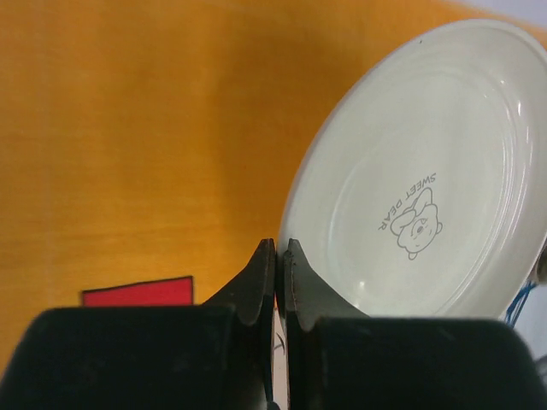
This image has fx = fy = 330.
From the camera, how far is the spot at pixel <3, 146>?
The camera is 18.7 cm from the spot at pixel <3, 146>.
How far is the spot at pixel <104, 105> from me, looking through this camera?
That's 20.5 cm.
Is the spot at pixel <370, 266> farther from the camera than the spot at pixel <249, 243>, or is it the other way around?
The spot at pixel <249, 243>.
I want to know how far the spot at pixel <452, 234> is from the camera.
Approximately 21.1 cm.
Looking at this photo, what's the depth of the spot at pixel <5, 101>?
I'd estimate 18.3 cm.
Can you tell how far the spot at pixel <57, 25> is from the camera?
Around 18.7 cm.
